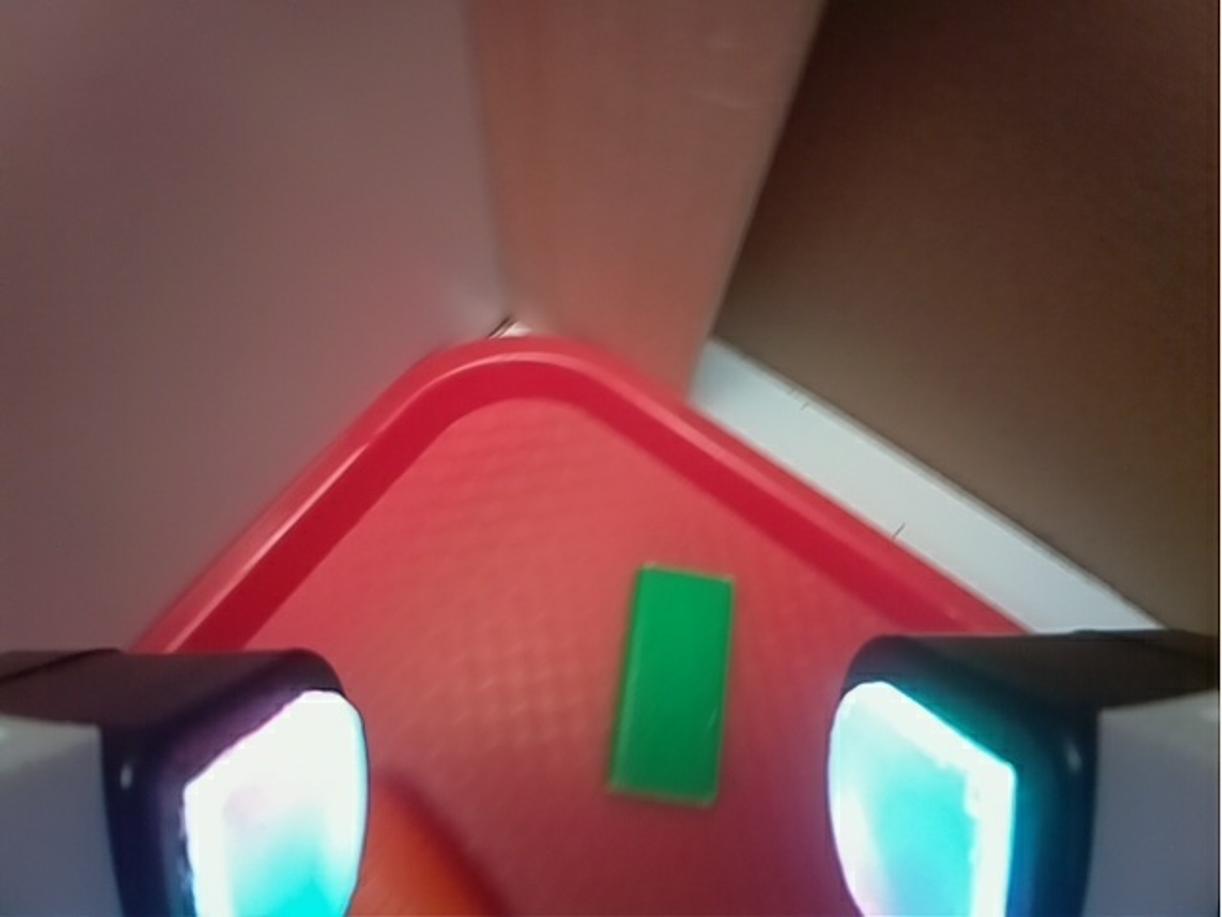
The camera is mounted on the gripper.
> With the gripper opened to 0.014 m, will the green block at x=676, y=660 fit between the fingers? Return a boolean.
false
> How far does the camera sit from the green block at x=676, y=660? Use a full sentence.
The range from the camera to the green block at x=676, y=660 is 17.4 cm.
